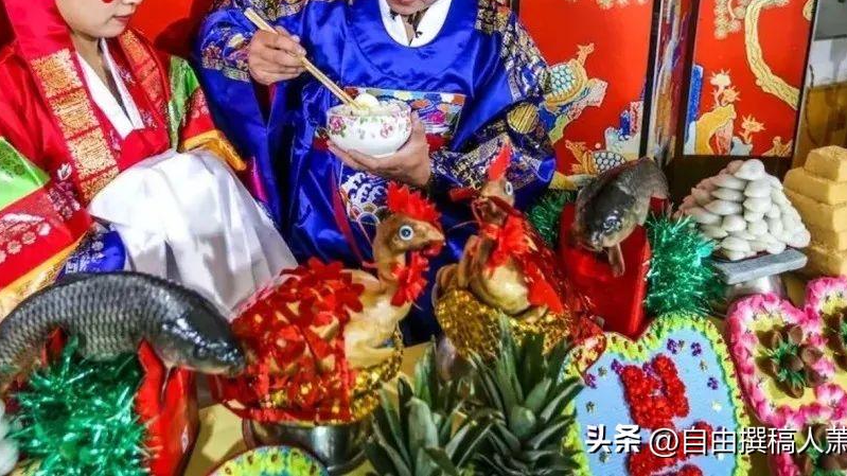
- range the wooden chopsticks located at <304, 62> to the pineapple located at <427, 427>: 2 feet.
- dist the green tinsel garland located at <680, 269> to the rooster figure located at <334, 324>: 2 feet.
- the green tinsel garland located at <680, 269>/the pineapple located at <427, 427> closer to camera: The pineapple.
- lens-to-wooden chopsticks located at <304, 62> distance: 5 feet.
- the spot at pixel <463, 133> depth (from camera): 6 feet.
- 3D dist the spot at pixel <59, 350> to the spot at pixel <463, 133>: 3 feet.
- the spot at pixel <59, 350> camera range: 4 feet.
